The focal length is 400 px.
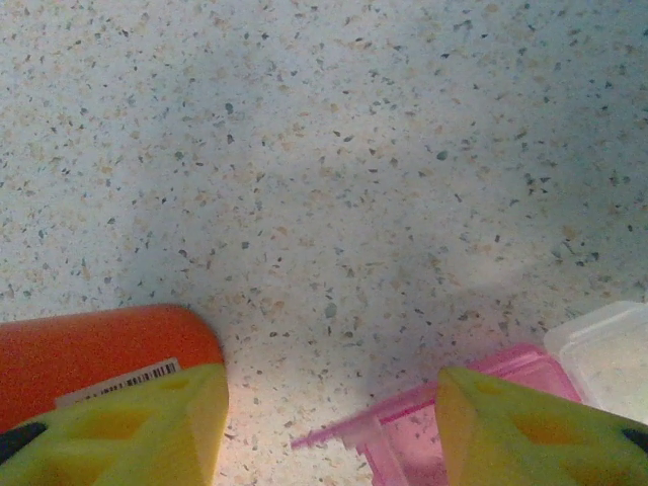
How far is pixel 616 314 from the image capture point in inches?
4.44

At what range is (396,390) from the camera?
127 millimetres

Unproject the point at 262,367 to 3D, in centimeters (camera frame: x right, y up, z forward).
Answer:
(-2.2, -4.4, 13.8)

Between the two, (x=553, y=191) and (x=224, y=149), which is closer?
(x=553, y=191)

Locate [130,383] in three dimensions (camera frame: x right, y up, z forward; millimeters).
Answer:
(-48, -35, 96)

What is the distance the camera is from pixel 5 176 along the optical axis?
174 millimetres

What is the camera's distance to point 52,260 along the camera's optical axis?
0.17 metres

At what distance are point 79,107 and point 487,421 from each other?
7.38 inches

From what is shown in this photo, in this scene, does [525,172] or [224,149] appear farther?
[224,149]

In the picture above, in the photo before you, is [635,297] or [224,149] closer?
[635,297]

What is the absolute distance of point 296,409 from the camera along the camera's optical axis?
0.13m

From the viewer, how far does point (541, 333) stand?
0.385 feet

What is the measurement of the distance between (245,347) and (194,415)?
6.8 cm

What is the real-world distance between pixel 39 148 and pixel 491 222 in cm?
18.6

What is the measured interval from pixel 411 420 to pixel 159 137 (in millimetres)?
139

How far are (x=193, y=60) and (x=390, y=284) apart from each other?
0.376 ft

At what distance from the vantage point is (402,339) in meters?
0.13

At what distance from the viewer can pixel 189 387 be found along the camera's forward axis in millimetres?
77

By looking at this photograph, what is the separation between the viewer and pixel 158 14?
0.523 ft

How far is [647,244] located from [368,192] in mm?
83

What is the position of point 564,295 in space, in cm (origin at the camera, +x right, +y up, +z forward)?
(7.2, -1.6, 11.6)
